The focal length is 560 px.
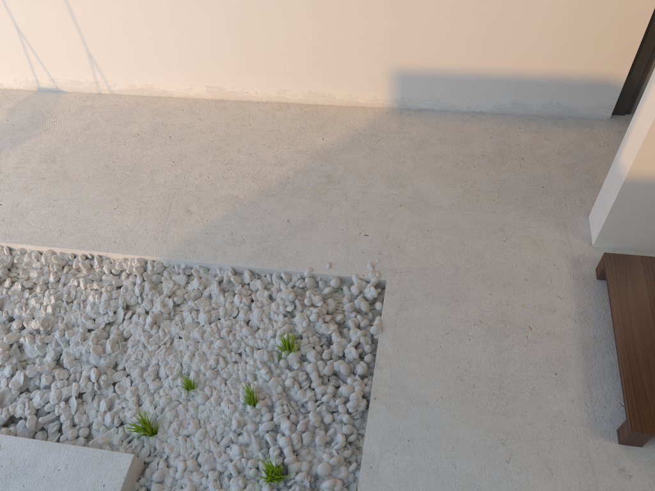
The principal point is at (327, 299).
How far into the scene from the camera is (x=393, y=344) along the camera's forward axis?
2017 mm

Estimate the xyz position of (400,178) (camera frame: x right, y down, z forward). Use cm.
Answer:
(33, -54, 252)

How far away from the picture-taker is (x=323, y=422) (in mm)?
1901

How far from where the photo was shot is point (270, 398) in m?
1.93

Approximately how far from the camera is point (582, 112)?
105 inches

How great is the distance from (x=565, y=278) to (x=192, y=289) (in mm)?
1456

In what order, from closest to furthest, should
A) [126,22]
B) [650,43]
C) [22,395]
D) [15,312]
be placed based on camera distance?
[22,395] < [15,312] < [650,43] < [126,22]

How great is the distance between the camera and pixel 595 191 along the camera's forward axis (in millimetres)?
2396

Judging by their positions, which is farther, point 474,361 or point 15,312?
point 15,312

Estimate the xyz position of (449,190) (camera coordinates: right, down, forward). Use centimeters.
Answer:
(53, -47, 245)

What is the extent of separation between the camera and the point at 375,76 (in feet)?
8.83

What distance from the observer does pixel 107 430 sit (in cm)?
192

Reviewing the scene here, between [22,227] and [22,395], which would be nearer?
[22,395]

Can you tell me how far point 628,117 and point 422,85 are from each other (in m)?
0.98

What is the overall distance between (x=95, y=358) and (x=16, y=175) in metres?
1.19

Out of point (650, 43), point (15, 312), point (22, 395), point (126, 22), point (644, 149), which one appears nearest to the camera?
point (644, 149)

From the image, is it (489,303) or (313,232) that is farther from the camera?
(313,232)

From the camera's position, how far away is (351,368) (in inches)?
78.8

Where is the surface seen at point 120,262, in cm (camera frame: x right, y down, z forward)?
(-87, -15, 236)

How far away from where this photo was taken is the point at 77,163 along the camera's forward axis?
107 inches

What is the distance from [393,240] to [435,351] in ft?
1.77

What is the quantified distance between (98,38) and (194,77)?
0.49m

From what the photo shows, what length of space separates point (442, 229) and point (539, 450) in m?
0.97
